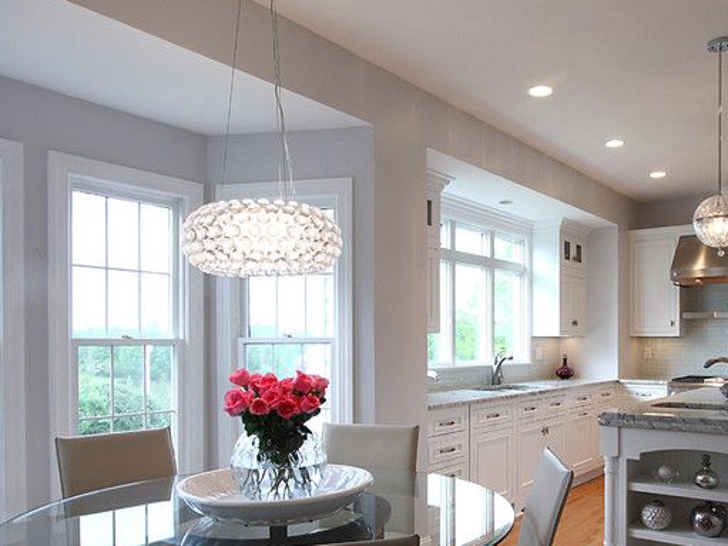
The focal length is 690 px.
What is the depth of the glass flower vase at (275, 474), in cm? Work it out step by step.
Edge pixels: (230, 464), (326, 464)
Real size: about 28.3 cm
Apparent size = 326 - 230 = 96 px
Distance from the camera = focal length * real size / apparent size = 690 * 28.3 / 96 = 203.4 cm
